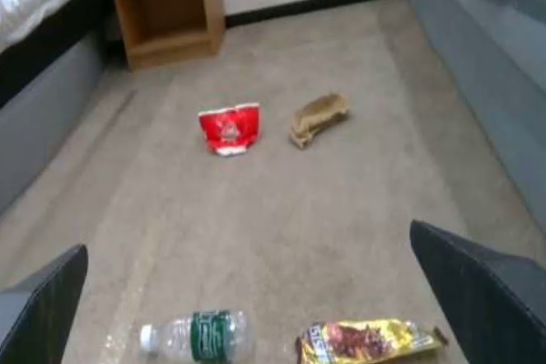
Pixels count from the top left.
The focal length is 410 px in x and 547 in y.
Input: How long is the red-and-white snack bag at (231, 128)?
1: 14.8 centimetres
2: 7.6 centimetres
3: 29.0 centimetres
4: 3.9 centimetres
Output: 1: 14.8 centimetres
